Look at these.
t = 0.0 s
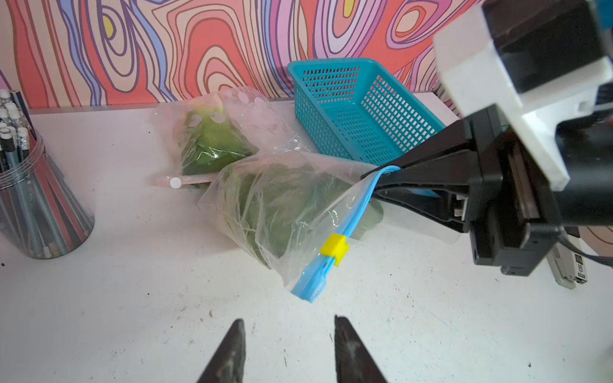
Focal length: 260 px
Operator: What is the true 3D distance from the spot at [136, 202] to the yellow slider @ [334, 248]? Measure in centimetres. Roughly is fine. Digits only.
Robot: 36
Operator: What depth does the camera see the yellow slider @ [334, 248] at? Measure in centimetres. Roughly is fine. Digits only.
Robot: 17
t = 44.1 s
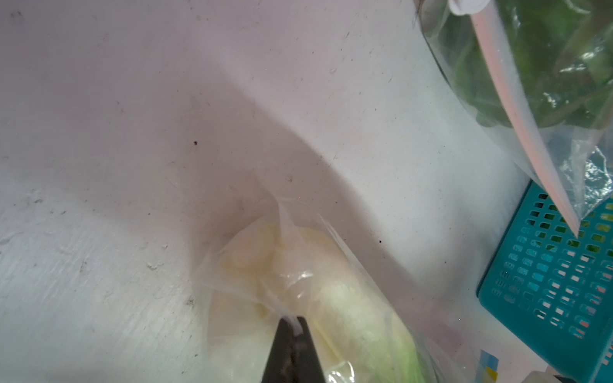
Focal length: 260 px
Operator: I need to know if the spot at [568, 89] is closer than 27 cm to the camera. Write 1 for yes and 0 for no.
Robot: 1
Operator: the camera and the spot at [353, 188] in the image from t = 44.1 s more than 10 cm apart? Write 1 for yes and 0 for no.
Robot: 1
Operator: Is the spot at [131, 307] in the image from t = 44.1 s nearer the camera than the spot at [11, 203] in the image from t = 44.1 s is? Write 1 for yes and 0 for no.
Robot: 0
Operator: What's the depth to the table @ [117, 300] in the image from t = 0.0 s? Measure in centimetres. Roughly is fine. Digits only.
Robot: 31
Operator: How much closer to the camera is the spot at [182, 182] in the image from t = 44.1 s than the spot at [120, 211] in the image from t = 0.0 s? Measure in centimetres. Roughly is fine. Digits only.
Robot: 25
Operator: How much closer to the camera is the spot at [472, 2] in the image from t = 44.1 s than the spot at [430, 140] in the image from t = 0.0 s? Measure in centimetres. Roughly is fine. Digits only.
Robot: 7
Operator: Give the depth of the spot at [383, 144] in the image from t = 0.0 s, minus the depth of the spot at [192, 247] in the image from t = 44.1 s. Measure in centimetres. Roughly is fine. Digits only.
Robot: 51
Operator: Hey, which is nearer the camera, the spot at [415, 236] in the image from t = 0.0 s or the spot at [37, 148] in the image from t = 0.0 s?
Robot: spot at [37, 148] in the image from t = 0.0 s
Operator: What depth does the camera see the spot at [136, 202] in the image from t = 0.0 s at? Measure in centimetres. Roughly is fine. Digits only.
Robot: 39
